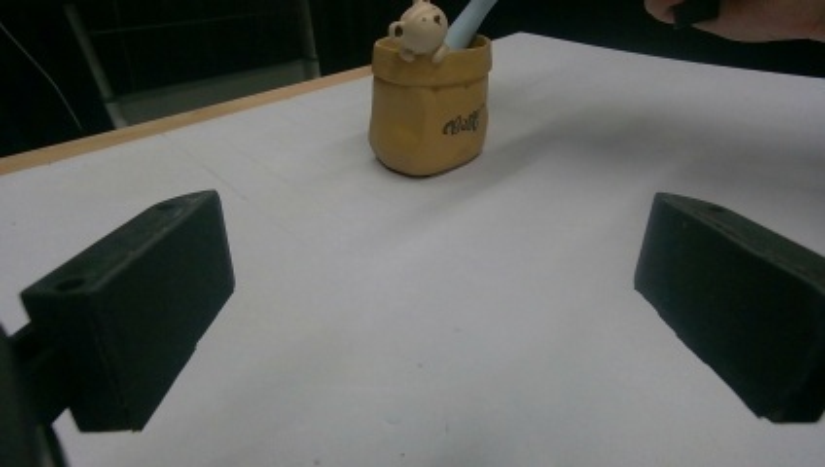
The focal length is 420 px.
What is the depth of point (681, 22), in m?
0.260
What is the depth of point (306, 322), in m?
0.181
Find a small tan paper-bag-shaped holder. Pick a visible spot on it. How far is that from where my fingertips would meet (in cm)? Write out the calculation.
Where the fingertips would meet: pixel (431, 216), depth ≈ 10.8 cm
Small tan paper-bag-shaped holder: pixel (429, 121), depth ≈ 25.9 cm
Ahead = object depth − fingertip depth = 25.9 − 10.8 = 15.1 cm
Right of the fingertips ≈ 0.5 cm
Down from the fingertips ≈ -6.5 cm
Total distance = √(ahead² + right² + down²) = √(15.1² + 0.5² + (-6.5)²) = 16.4 cm
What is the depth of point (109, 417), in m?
0.060
